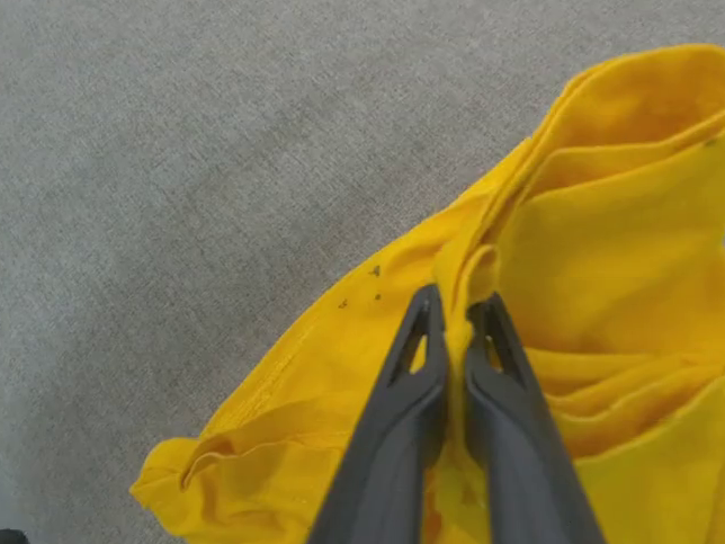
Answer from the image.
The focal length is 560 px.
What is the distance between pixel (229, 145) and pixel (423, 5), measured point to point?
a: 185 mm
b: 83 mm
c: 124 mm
c: 124 mm
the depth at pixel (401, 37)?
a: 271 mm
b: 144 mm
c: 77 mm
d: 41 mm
a: 271 mm
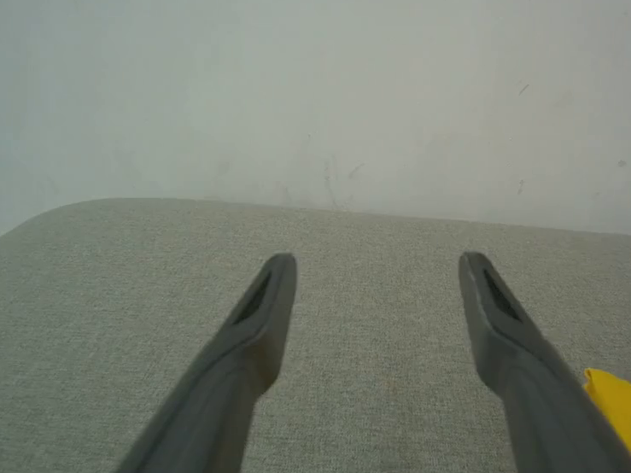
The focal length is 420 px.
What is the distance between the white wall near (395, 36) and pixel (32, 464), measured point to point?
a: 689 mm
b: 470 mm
b: 470 mm
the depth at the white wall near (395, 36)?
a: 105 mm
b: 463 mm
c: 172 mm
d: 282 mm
b: 463 mm
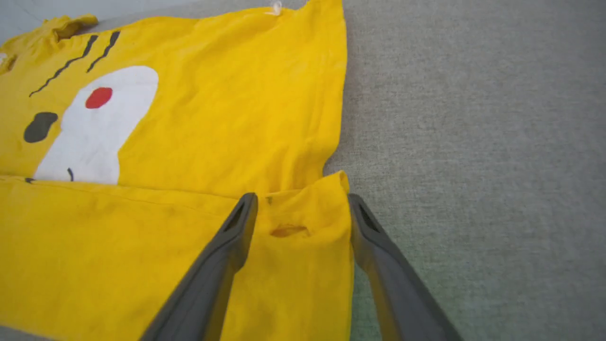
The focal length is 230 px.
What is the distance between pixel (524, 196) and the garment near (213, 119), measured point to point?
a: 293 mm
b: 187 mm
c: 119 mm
b: 187 mm
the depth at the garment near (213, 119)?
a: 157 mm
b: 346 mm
a: 157 mm
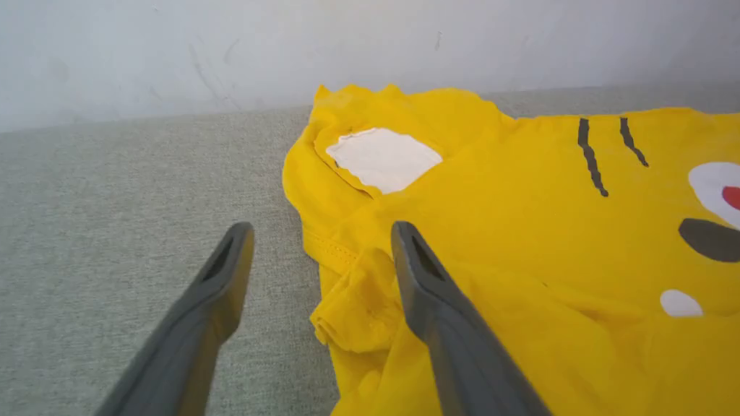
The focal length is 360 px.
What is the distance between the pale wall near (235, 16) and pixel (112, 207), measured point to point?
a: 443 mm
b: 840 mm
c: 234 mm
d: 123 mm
c: 234 mm
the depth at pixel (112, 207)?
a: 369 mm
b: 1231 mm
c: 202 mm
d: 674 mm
c: 202 mm
